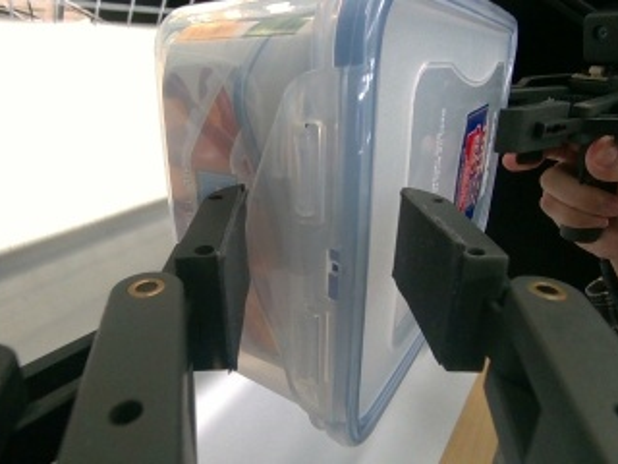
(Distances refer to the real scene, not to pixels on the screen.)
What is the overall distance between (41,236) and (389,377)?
32.4cm

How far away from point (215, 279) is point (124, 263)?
0.326 metres

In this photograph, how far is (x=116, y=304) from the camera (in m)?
0.071

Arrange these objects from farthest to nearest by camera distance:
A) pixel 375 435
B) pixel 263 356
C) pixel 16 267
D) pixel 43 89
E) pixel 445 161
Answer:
1. pixel 43 89
2. pixel 375 435
3. pixel 16 267
4. pixel 445 161
5. pixel 263 356

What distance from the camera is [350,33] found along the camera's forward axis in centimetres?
9.7

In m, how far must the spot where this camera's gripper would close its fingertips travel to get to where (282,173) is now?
0.025

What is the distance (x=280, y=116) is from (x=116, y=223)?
336 mm

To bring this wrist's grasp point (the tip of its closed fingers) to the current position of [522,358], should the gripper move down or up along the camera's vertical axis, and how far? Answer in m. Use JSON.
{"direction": "down", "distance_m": 0.018}

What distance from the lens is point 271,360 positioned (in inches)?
6.23

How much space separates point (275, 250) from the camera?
135 mm

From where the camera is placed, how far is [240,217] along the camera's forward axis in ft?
0.348

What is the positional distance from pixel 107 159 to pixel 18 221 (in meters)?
0.136

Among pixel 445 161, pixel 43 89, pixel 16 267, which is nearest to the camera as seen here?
pixel 445 161

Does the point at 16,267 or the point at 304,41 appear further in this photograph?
the point at 16,267

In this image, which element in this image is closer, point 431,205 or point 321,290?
point 431,205

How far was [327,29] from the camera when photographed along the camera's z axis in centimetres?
9.9

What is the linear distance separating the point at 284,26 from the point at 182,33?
4.6 centimetres

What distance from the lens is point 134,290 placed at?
2.94 inches

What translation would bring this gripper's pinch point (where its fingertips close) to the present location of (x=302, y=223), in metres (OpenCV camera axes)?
(-0.008, -0.004, 0.010)

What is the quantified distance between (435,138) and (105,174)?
39.8cm

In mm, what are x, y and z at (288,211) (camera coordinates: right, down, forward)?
(-6, -6, 124)

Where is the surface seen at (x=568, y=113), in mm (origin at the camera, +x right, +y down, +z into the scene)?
(140, -64, 228)

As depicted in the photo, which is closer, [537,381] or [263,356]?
[537,381]

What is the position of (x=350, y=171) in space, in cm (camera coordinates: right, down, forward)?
(1.0, -1.5, 10.5)

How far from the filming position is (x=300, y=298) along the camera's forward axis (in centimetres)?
13.4

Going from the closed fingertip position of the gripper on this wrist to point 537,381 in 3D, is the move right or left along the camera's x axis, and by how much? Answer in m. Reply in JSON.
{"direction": "right", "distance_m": 0.027}

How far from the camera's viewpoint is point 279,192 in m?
0.125
